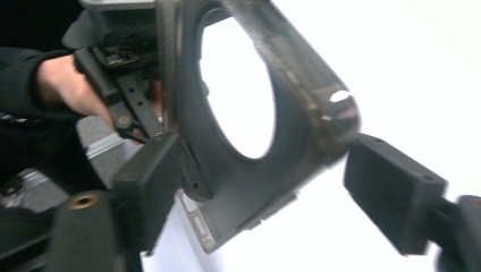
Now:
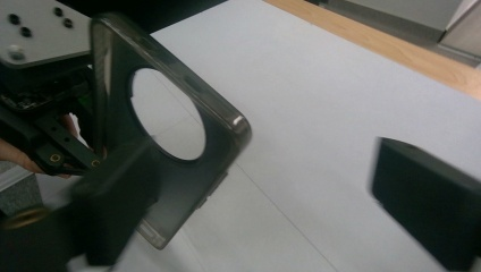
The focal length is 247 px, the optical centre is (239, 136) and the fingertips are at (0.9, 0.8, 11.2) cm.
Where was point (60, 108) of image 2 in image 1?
[145, 70]
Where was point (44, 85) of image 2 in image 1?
[133, 43]
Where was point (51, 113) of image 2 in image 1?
[135, 74]
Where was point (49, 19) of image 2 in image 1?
out of view
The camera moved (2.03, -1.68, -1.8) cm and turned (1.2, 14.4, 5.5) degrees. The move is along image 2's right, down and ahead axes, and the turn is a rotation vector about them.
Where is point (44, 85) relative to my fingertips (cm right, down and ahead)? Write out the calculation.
In image 1: (133, 43)
Lens distortion: small
Corrected for the turn = (133, 43) rotated by (-1.2, -14.4, -5.5) degrees = (40, 50)
Parallax in y = 50 - 85 = -35 px
Pixels from centre = 50 - 136 = -86 px
Depth = (focal length * move down - pixels from centre * move ahead) / parallax = (247 * (-1.68) - (-86) * (-1.8)) / (-35) = (-414.96 - 154.8) / (-35) = -569.76 / (-35) = 16.3 cm
Right of the camera = (x - centre x) * depth / focal length = (44 - 239) * 16.3 / 247 = -12.9 cm
Down from the camera = (y - centre y) * depth / focal length = (85 - 136) * 16.3 / 247 = -3.4 cm
Offset = (right, down, depth) - fingertips = (-12.9, -3.4, 16.3) - (0.9, 0.8, 11.2) = (-13.8, -4.2, 5.1) cm
Is that point where the fingertips would close? no
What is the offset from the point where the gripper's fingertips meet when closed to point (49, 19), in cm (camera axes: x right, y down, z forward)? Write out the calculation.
In image 1: out of view, so can't triangulate
Depth: about 13.5 cm
Right of the camera: about -10.5 cm
Down from the camera: about -6.5 cm
Offset = (right, down, depth) - fingertips = (-10.5, -6.5, 13.5) - (0.9, 0.8, 11.2) = (-11.4, -7.3, 2.3) cm
Is that point where the fingertips would close? no
